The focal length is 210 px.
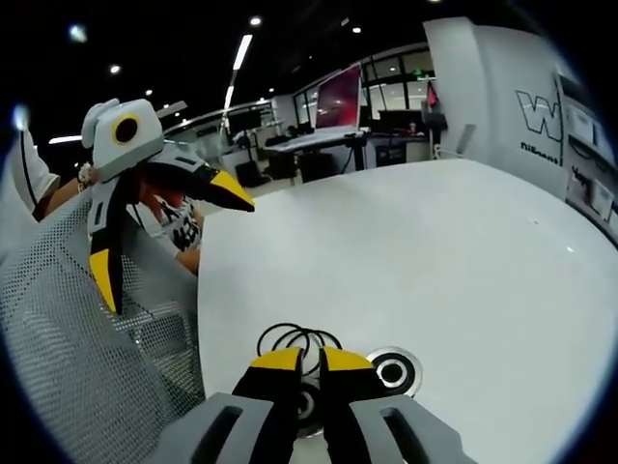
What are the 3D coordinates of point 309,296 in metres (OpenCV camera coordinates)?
(-0.002, 0.049, 0.193)

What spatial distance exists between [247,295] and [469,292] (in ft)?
0.757

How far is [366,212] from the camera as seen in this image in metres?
0.321

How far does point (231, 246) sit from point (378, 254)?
0.687 feet

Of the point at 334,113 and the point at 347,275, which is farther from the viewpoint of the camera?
the point at 334,113

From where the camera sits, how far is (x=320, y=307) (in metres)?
0.179

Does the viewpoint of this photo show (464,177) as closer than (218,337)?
No

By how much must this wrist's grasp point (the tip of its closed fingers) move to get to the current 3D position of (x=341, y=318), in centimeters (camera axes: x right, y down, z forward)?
(2.1, 0.1, 4.1)

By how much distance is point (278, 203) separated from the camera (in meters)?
0.409

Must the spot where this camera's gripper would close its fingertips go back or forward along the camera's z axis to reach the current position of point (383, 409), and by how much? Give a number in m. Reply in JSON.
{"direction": "back", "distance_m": 0.079}

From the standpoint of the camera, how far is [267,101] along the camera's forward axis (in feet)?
12.117

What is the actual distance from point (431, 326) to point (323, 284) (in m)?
0.111

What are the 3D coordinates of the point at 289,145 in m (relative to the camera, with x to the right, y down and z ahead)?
(-0.061, -0.272, 0.508)

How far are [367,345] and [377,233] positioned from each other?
16.3cm

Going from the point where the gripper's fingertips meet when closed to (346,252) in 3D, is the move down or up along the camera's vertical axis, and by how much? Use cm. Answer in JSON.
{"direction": "up", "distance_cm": 5.3}

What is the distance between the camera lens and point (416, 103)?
2069 millimetres

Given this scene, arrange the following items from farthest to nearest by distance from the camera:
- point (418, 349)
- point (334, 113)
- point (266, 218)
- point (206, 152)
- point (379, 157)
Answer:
point (206, 152)
point (379, 157)
point (334, 113)
point (266, 218)
point (418, 349)

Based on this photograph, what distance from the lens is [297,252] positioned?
0.837 feet

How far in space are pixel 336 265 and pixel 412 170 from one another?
451 mm

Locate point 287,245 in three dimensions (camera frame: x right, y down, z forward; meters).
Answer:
(-0.033, -0.001, 0.274)

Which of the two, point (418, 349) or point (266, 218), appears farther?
point (266, 218)

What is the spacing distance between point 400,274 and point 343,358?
0.444ft

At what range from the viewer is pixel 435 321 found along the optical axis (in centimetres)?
14.3

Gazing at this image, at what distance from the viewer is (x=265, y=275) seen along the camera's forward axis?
0.228m

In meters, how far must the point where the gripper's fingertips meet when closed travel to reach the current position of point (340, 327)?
0.039

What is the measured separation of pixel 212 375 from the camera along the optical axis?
0.130 m

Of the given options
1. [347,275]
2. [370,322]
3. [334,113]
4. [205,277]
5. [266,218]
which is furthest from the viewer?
[334,113]
